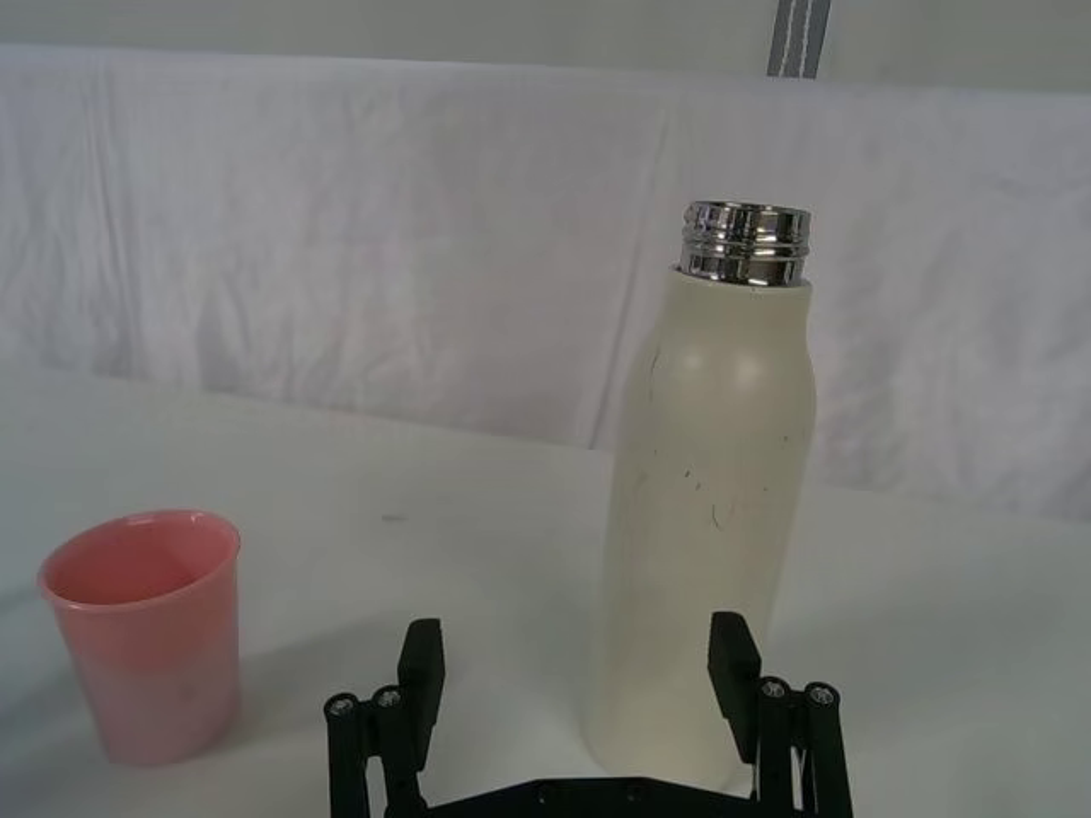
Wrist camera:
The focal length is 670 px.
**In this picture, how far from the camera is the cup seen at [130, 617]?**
From the viewpoint of this photo, the cup seen at [130, 617] is 232 millimetres away.

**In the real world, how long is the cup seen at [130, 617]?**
Along its longest axis, the cup seen at [130, 617] measures 101 millimetres.

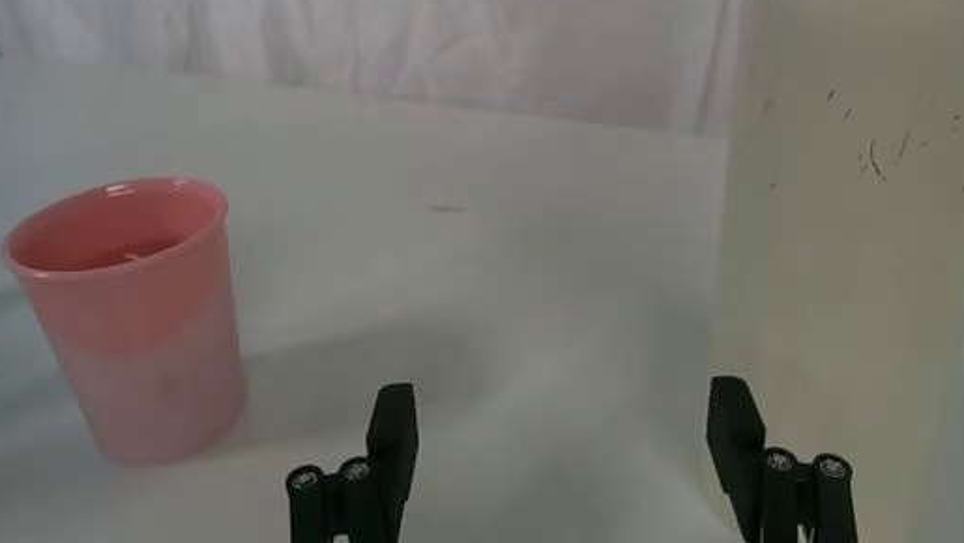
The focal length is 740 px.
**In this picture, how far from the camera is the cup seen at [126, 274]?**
From the viewpoint of this photo, the cup seen at [126, 274] is 220 millimetres away.

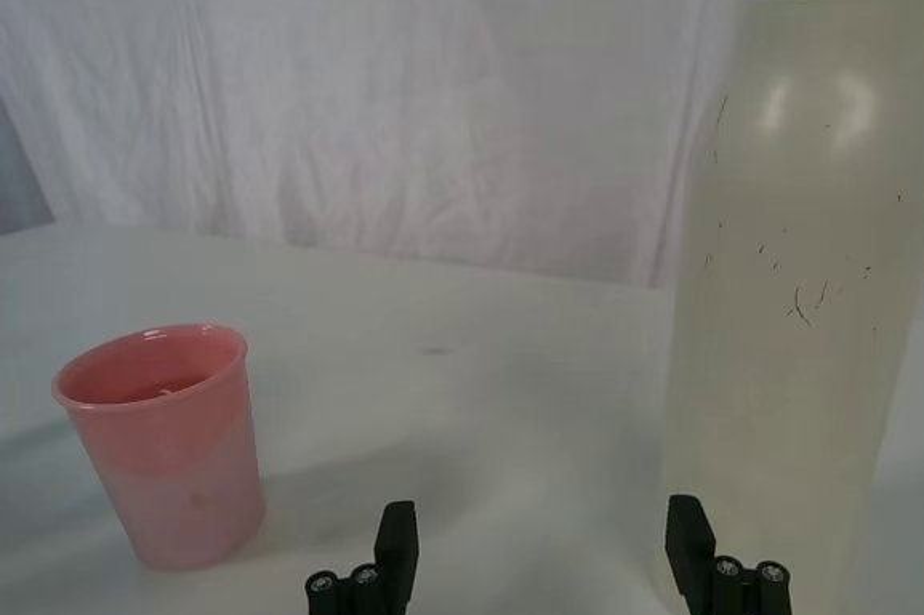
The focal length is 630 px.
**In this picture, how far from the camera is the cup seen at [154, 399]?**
From the viewpoint of this photo, the cup seen at [154, 399] is 218 millimetres away.

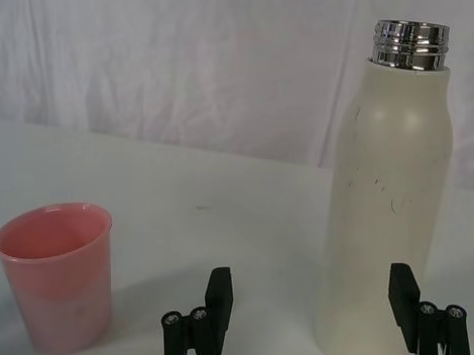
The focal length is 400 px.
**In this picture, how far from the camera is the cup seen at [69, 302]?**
From the viewpoint of this photo, the cup seen at [69, 302] is 251 millimetres away.

